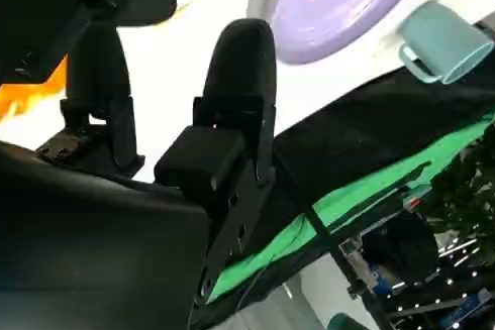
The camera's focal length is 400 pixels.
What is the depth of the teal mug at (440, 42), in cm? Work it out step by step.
Actual size ~ 9.4 cm
Endpoints: (411, 72), (464, 19)
Size in pixels = sqrt((464 - 411)**2 + (72 - 19)**2) = 75 px
Distance = focal length * actual size / size in pixels = 400 * 9.4 / 75 = 50.1 cm
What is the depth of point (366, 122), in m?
0.969
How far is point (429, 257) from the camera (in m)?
2.977
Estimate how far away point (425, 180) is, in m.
1.351
